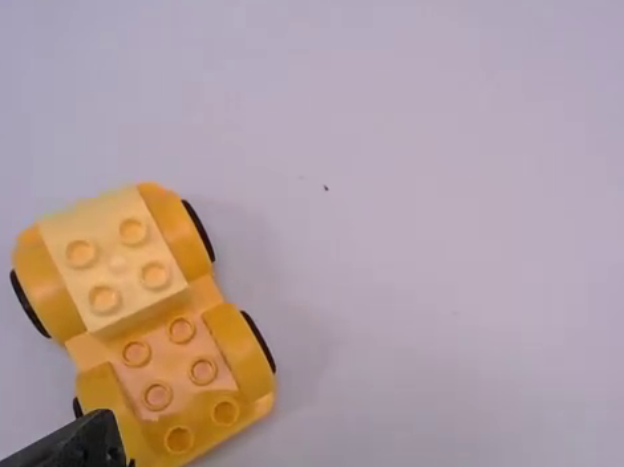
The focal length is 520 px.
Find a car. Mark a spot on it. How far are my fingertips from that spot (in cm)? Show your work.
Where the fingertips would meet: pixel (378, 437), depth ≈ 9.5 cm
Car: pixel (112, 276), depth ≈ 15.8 cm
Ahead = object depth - fingertip depth = 15.8 - 9.5 = 6.3 cm
Right of the fingertips ≈ -8.1 cm
Down from the fingertips ≈ -2.6 cm
Straight-line distance = sqrt(ahead^2 + right^2 + down^2) = sqrt(6.3^2 + (-8.1)^2 + (-2.6)^2) = 10.6 cm
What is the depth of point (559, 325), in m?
0.245
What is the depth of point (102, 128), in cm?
21.2
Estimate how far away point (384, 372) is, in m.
0.214
